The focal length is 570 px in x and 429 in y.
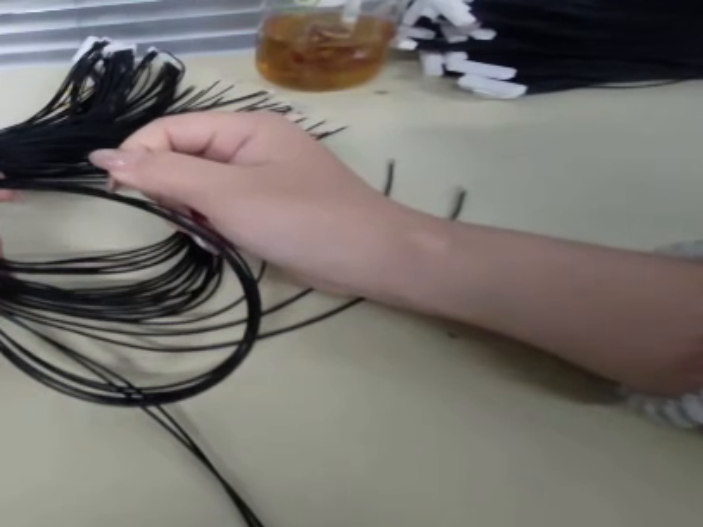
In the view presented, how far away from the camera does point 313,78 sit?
1.230 feet

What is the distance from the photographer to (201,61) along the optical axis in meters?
0.401

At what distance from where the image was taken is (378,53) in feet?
1.205

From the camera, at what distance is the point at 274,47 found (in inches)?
14.24

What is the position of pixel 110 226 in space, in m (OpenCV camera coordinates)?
(-0.100, -0.016, 0.259)

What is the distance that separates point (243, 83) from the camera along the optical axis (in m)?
0.360

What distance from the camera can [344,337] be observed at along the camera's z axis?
23.5 cm

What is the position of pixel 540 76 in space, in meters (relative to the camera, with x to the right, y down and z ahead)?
(0.104, -0.145, 0.402)

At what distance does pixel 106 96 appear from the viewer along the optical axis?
1.021 feet

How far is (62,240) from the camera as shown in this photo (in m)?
0.239

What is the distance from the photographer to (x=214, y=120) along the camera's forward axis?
0.207 meters
